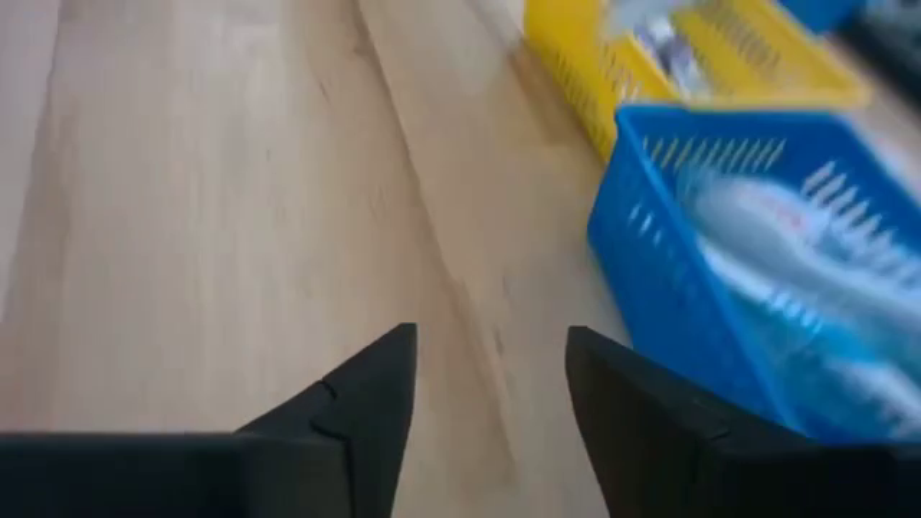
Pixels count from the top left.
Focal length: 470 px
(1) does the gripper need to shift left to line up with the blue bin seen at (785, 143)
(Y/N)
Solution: N.
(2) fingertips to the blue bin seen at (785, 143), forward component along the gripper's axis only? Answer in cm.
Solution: 10.4
